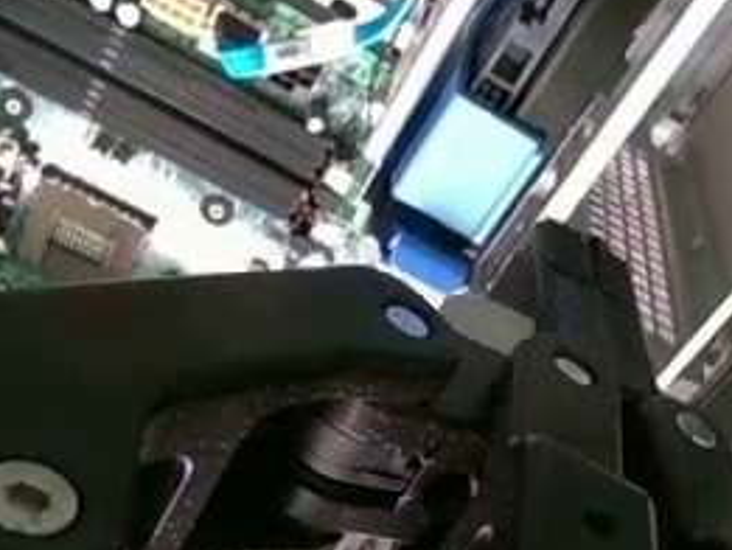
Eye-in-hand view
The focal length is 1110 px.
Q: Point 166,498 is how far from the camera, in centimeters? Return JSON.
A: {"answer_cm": 9.8}
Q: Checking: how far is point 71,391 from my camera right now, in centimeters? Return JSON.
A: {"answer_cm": 8.5}
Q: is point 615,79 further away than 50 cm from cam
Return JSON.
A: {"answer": false}
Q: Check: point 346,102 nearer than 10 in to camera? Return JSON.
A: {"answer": false}
